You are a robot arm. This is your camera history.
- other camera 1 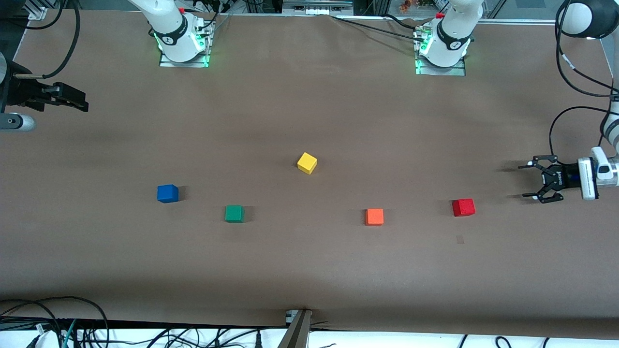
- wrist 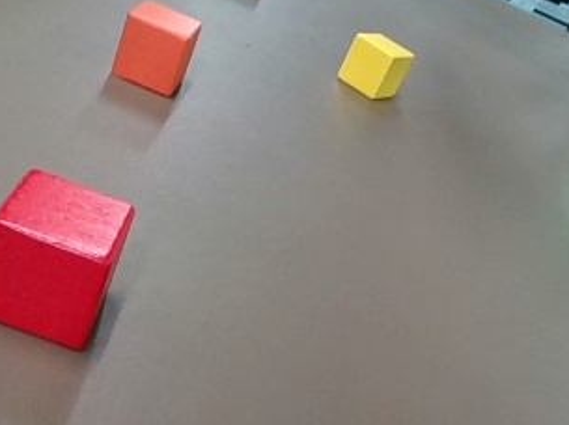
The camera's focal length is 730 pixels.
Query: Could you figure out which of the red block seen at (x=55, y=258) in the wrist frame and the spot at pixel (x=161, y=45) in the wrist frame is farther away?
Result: Probably the spot at pixel (x=161, y=45) in the wrist frame.
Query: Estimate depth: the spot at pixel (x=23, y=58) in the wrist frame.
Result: Close to 51.5 centimetres.
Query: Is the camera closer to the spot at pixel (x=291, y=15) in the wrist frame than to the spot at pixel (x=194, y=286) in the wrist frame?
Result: No
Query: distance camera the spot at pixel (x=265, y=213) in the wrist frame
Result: Its depth is about 47.0 centimetres.
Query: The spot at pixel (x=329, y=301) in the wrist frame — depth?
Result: 41.1 centimetres, roughly.
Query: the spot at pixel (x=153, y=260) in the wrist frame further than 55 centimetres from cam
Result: No
